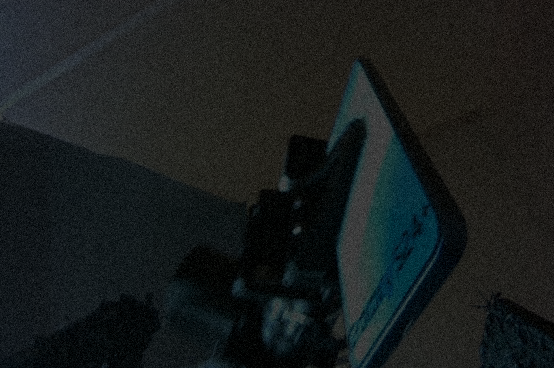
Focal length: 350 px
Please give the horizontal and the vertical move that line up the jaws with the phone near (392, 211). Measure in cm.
Right by 2.4 cm, up by 1.5 cm
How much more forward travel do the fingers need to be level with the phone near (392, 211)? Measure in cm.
3.2 cm
